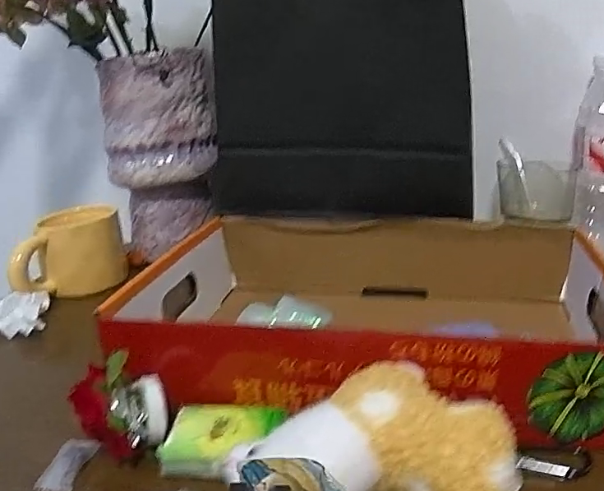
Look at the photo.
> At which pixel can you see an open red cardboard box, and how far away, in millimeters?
(370, 352), 323 mm
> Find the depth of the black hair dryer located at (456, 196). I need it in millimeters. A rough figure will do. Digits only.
black hair dryer not found
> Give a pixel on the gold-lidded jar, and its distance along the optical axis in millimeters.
no gold-lidded jar visible
